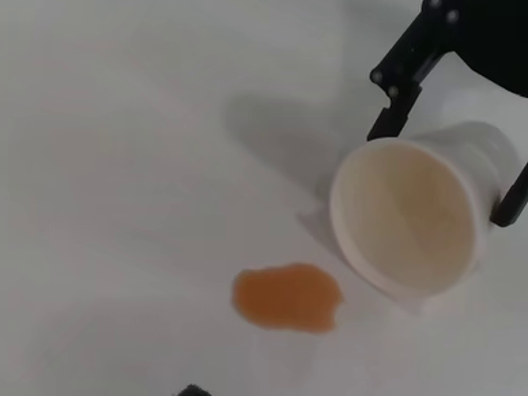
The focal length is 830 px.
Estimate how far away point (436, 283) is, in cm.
37.2
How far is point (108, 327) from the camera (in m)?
0.310
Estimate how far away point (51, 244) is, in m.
0.331
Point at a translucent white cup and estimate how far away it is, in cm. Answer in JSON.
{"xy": [411, 217], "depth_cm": 38.0}
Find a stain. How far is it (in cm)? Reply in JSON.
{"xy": [286, 297], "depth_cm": 34.8}
